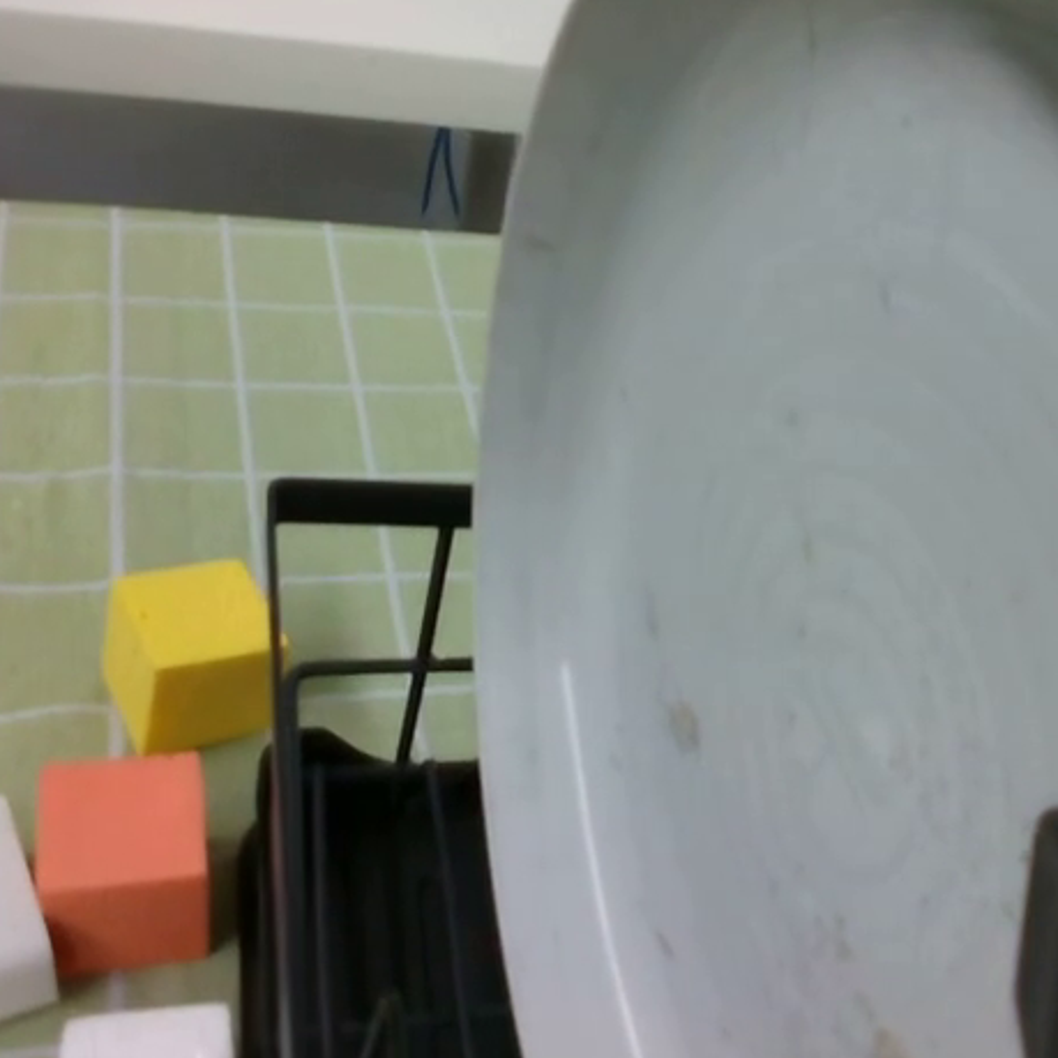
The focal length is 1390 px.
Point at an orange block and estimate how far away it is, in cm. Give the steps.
Location: (123, 879)
Edge pixels: (113, 761), (131, 967)
Span in the image = √((131 - 113)² + (967 - 761)²) = 207 px
Physical span ≈ 4.7 cm
Depth = focal length · physical span / span in the image = 1390 · 4.7 / 207 = 31.6 cm
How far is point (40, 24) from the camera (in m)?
0.57
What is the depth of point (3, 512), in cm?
42.6
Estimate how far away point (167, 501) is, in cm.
44.4
